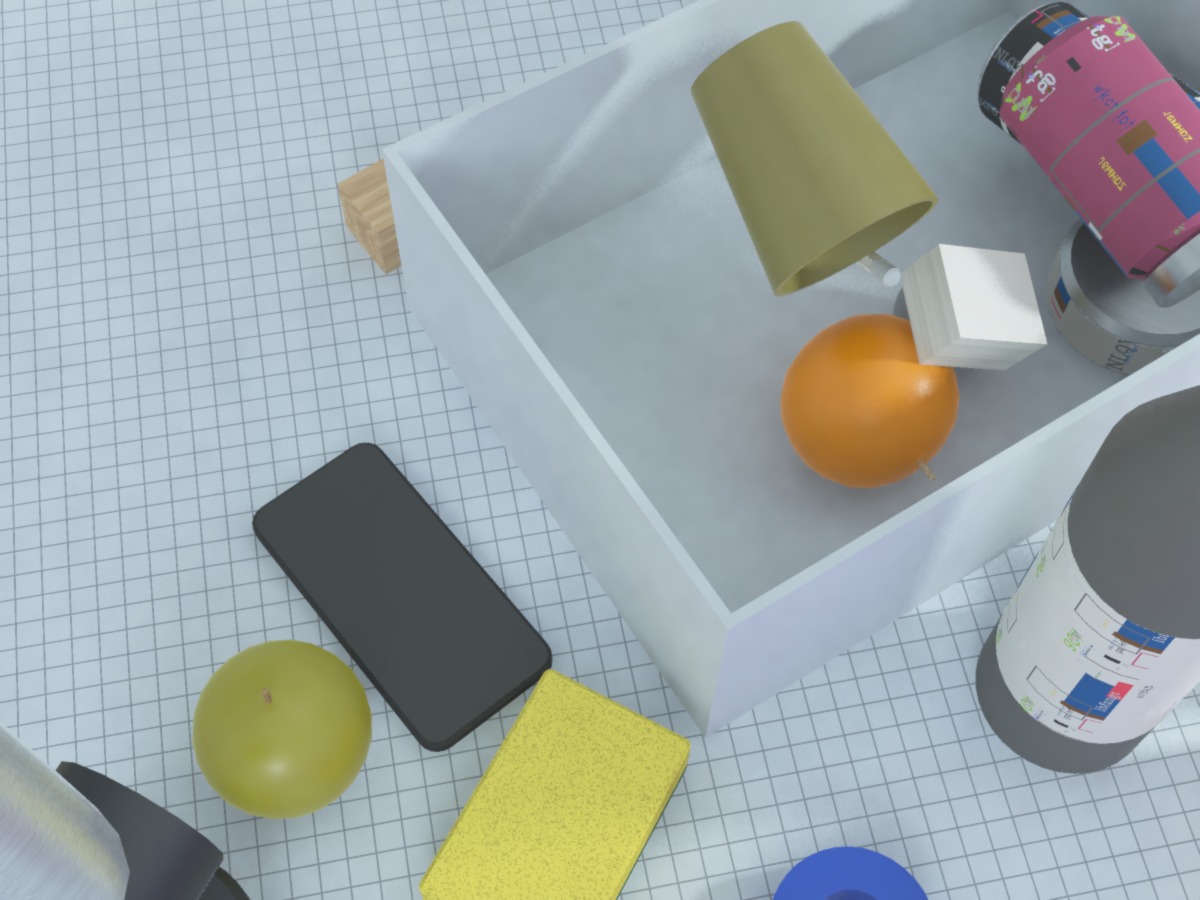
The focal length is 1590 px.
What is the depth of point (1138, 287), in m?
0.746
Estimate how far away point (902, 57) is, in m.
0.852
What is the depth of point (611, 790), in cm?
63.4
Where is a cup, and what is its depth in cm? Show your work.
Location: (805, 158)
Endpoints: (732, 191), (868, 110)
Size in the image = sqrt((868 - 732)^2 + (191 - 110)^2) = 158 px
Physical size: about 6.4 cm
Distance = focal length * physical size / size in the image = 1590 * 6.4 / 158 = 64.4 cm
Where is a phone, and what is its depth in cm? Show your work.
Location: (402, 596)
Endpoints: (339, 642), (462, 544)
Size in the image = sqrt((462 - 339)^2 + (642 - 544)^2) = 157 px
Physical size: about 6.9 cm
Distance = focal length * physical size / size in the image = 1590 * 6.9 / 157 = 69.9 cm
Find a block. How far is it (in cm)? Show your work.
Location: (972, 308)
Endpoints: (910, 320), (1034, 293)
Size in the image = sqrt((1034 - 910)^2 + (320 - 293)^2) = 127 px
Physical size: about 5.5 cm
Distance = focal length * physical size / size in the image = 1590 * 5.5 / 127 = 68.9 cm
